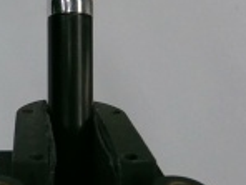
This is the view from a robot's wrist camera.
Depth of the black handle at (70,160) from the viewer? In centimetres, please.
Its depth is about 8.0 centimetres.
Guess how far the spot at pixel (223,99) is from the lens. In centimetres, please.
29.5 centimetres from the camera.
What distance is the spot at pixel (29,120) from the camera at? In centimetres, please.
8.0 centimetres, roughly.
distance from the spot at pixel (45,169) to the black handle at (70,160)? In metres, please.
0.016 metres or so.
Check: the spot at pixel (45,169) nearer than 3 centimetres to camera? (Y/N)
N
